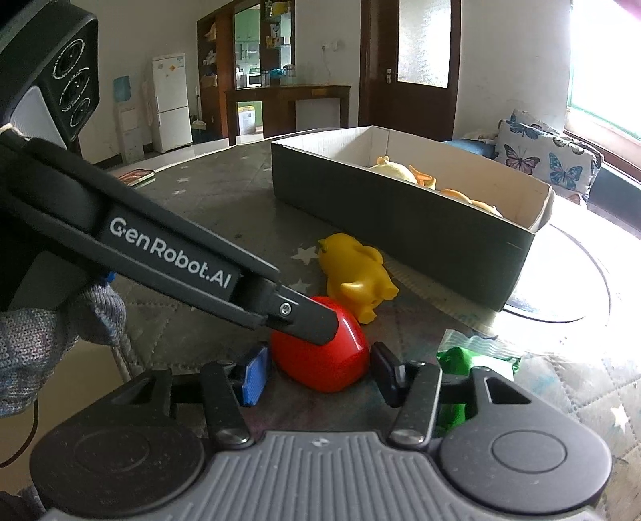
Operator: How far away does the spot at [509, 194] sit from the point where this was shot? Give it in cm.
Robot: About 29.7 centimeters.
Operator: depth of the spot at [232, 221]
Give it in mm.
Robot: About 304 millimeters.
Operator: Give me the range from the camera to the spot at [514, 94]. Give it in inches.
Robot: About 51.4 inches.
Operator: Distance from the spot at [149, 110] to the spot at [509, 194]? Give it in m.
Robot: About 4.579 meters.
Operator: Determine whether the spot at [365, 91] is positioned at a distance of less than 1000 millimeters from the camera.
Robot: No.
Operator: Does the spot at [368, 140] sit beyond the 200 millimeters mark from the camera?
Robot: Yes.
